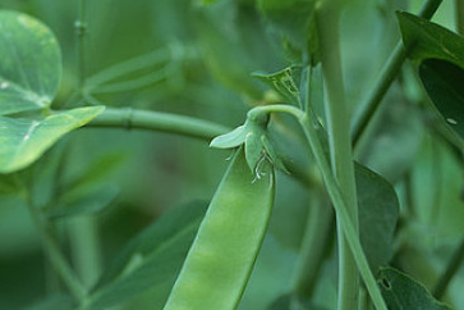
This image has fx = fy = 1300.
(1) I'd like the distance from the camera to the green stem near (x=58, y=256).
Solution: ~37.2 centimetres
